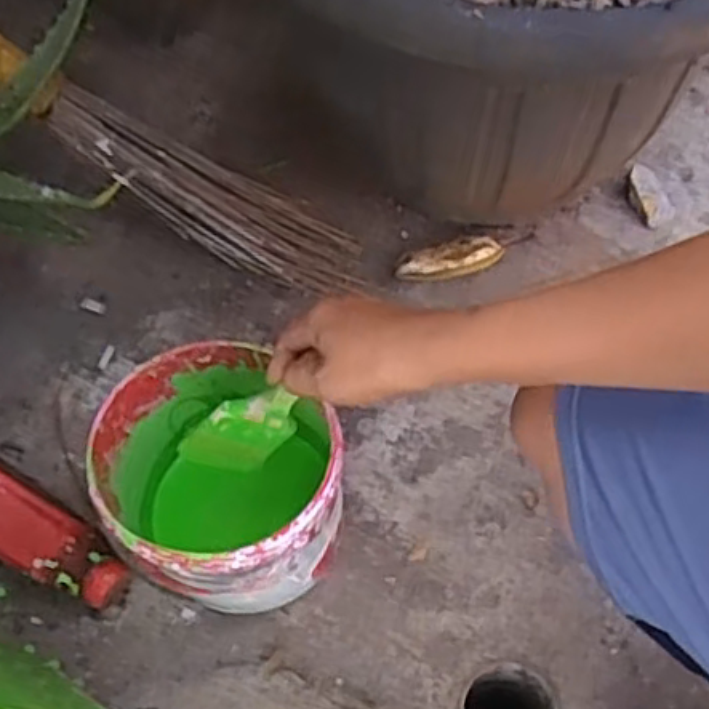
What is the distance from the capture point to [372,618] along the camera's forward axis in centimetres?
79.9

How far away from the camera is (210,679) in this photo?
2.533 ft

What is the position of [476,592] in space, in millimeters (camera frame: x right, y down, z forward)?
(108, 212, 808)

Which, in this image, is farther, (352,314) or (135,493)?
(135,493)

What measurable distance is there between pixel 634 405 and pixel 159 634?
48.0cm

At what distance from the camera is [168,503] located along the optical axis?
81.1 cm

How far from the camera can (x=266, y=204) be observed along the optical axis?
37.13 inches

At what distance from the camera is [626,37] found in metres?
0.587

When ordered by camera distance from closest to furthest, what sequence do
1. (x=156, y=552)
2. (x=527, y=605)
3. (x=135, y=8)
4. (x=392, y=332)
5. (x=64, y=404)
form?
(x=392, y=332), (x=156, y=552), (x=527, y=605), (x=64, y=404), (x=135, y=8)

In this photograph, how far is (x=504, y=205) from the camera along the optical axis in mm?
889

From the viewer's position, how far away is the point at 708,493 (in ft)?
1.648

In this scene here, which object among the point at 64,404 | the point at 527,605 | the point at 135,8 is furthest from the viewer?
the point at 135,8

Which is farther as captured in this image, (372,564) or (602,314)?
(372,564)

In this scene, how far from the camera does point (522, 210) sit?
0.897 meters

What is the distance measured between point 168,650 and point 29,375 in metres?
0.303

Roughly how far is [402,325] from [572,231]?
1.582 ft

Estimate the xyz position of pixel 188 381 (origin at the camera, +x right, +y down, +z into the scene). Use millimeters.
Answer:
(-136, 23, 775)

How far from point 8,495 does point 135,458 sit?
102 mm

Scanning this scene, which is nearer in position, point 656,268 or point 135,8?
point 656,268

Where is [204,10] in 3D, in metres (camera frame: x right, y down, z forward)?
(-0.168, -0.388, 1.090)

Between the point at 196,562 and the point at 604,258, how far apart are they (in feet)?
1.749

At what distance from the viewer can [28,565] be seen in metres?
0.755

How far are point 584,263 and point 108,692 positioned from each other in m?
0.608
